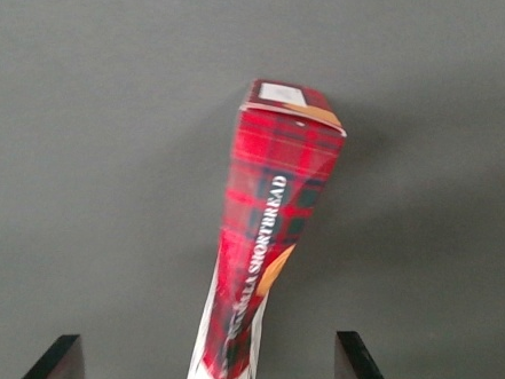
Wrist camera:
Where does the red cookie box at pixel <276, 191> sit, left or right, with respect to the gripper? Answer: right
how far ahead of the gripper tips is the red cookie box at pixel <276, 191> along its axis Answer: 8 millimetres
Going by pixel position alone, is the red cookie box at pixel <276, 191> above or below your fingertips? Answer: above
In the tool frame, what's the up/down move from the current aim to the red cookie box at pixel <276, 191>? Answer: up 53 millimetres
